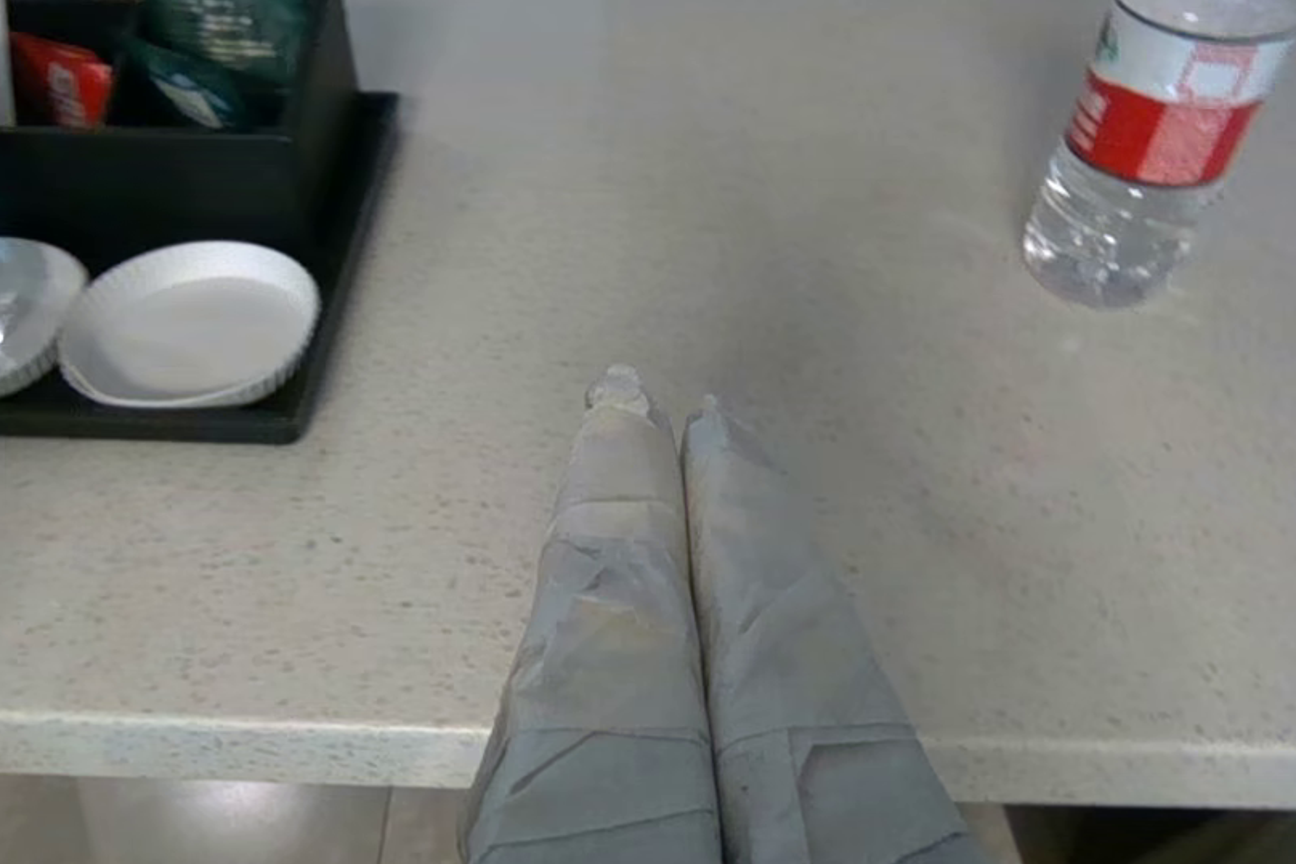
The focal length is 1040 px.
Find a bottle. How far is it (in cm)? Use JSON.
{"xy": [1205, 7], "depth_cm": 35.2}
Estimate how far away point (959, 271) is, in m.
0.448
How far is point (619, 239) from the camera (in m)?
0.466
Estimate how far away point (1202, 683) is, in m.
0.317
